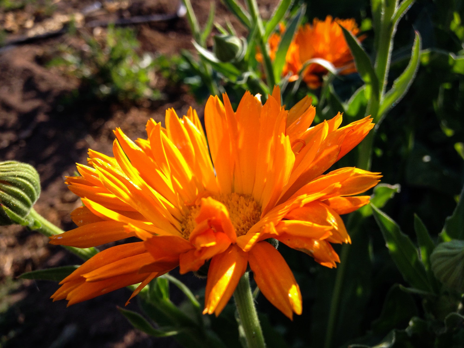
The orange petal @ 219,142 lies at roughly 4.4 inches from the camera.
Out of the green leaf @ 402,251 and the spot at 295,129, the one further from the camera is the green leaf @ 402,251.
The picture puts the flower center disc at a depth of 4.6 inches.
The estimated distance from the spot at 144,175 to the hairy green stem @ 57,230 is 0.9 inches.
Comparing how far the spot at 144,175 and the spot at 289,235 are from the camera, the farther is the spot at 144,175.
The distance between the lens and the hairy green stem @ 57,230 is 4.6 inches.
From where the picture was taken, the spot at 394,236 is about 4.9 inches away.
